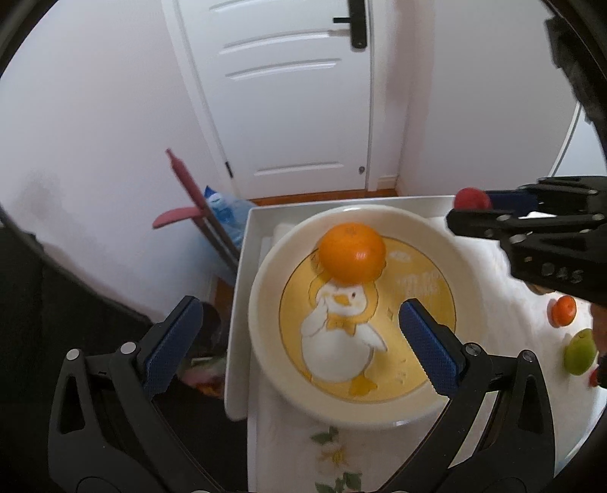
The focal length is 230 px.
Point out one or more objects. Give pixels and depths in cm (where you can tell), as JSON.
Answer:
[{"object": "cream bowl", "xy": [266, 341], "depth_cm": 15.9}, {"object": "apple", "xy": [471, 198], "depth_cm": 12.6}, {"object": "large orange", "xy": [352, 252], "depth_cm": 17.9}, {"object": "green fruit", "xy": [579, 352]}]

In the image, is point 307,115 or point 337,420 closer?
point 337,420

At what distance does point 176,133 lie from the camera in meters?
0.763

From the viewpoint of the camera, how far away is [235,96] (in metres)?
0.871

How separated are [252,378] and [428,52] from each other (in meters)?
1.018

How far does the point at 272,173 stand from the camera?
1.228m

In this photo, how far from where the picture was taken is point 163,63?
59.6 centimetres

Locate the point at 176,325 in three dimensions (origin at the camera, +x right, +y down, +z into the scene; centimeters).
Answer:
(-5.1, 3.8, 8.0)

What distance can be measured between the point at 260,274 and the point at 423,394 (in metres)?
0.163

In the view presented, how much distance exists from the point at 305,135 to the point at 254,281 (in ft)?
3.270

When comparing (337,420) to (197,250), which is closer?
(337,420)

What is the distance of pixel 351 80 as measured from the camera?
0.826 meters

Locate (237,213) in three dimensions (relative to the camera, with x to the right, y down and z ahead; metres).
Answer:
(-0.216, -0.062, 0.764)

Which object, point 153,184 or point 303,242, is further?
point 153,184

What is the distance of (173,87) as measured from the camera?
0.699m

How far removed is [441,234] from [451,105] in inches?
26.10

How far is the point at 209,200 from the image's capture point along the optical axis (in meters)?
0.718

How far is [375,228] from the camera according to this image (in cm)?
22.9
